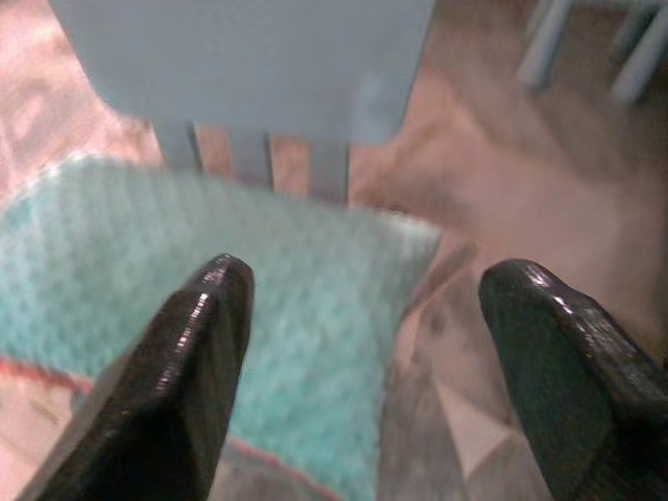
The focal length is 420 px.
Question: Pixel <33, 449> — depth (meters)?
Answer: Depth: 0.748 m.

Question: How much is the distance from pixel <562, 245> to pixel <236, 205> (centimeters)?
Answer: Looks like 78.0 cm.

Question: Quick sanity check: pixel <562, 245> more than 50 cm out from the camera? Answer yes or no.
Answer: Yes

